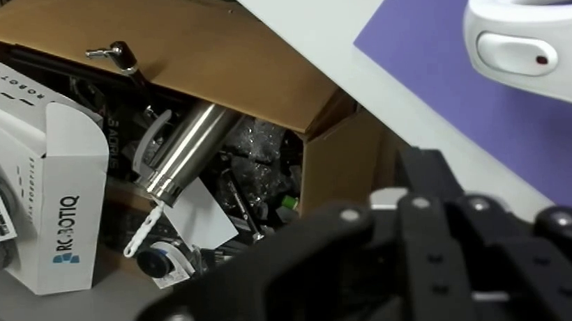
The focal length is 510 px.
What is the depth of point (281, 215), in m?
1.082
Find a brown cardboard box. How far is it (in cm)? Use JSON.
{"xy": [210, 53], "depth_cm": 97.6}
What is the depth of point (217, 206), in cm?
105.5
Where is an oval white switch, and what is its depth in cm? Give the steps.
Position in the image: (520, 56)
Edge pixels: (477, 49), (557, 60)
Span in the image = sqrt((557 - 477)^2 + (60 - 49)^2) = 81 px
Physical span ≈ 3.6 cm
Depth = focal length * physical span / span in the image = 510 * 3.6 / 81 = 22.7 cm
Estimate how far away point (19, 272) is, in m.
1.158
